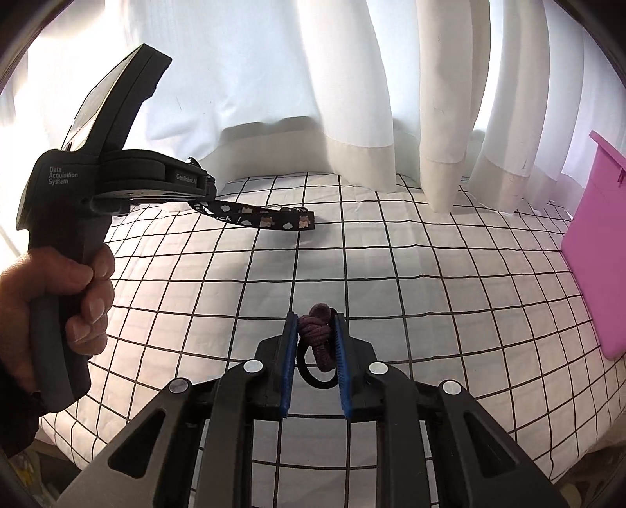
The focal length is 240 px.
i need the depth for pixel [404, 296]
0.20 metres

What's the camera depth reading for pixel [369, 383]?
0.08 metres

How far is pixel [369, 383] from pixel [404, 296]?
0.14 metres

